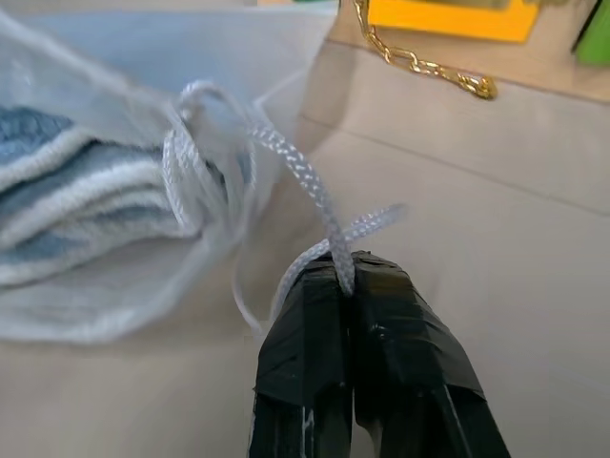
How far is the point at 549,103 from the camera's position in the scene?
0.815ft

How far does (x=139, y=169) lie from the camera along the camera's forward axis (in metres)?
0.105

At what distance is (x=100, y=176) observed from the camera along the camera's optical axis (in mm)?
109

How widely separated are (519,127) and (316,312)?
0.224 m

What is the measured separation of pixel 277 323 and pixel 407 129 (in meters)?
0.188

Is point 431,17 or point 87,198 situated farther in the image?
point 431,17

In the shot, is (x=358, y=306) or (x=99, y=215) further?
(x=99, y=215)

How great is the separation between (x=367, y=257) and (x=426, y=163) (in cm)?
13.9

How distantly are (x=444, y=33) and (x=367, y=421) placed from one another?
266mm

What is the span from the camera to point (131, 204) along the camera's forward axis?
4.56 inches

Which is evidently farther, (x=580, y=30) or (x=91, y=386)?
(x=580, y=30)

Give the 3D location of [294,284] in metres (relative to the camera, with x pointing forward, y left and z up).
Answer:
(0.076, 0.001, -0.011)

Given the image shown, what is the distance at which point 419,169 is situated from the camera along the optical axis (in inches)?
7.85

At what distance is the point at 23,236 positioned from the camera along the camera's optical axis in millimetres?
113

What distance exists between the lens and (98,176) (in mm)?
109

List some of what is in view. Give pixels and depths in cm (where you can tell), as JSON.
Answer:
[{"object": "thin white braided cord", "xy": [306, 176]}, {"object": "small light-blue fluffy terry towel", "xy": [67, 204], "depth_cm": 11.0}]

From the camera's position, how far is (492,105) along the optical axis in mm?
246

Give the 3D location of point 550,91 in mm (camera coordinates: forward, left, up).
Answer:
(254, -170, 95)
